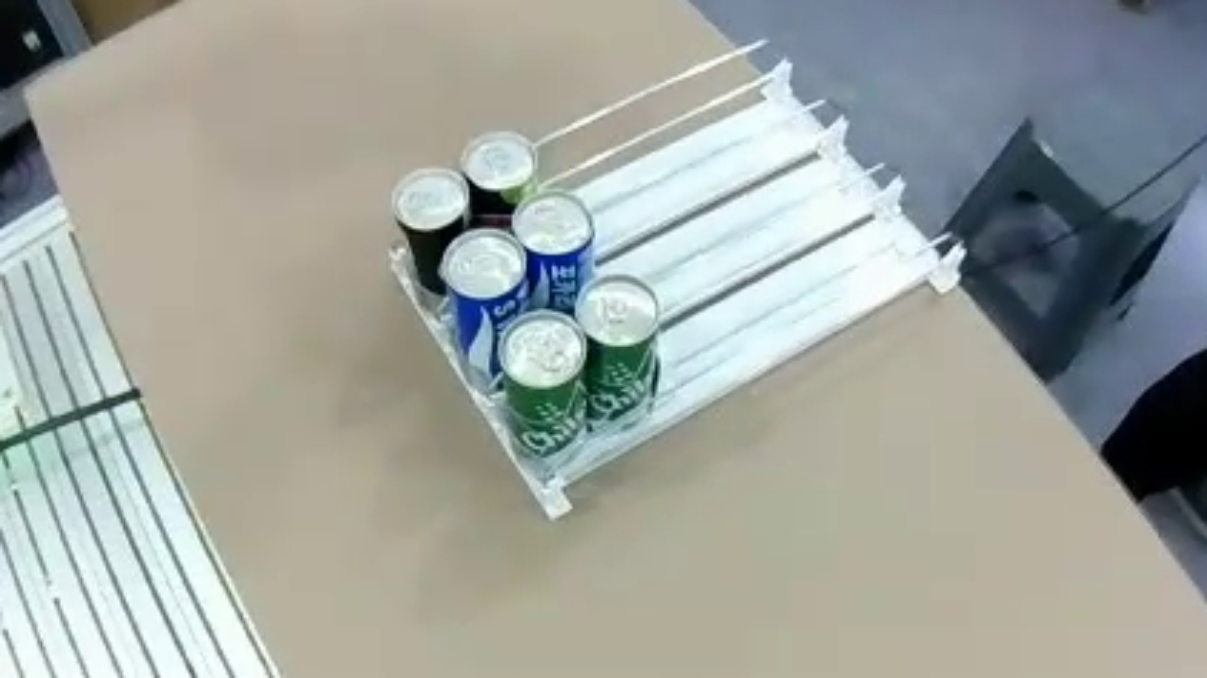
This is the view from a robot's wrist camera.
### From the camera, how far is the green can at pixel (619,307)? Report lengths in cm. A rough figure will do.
62 cm

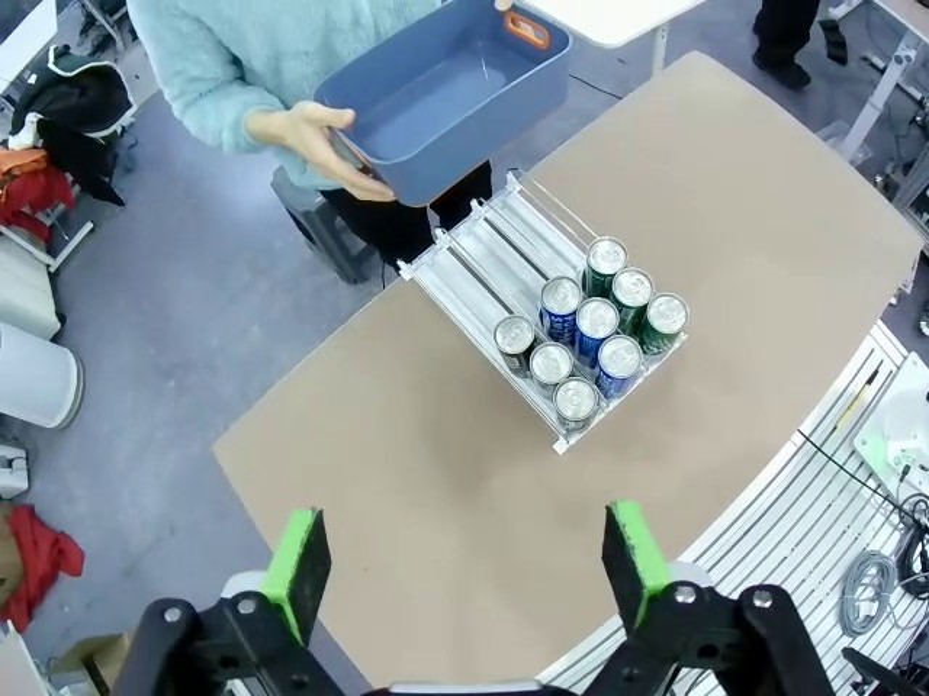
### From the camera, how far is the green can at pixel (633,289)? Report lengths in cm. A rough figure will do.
61 cm

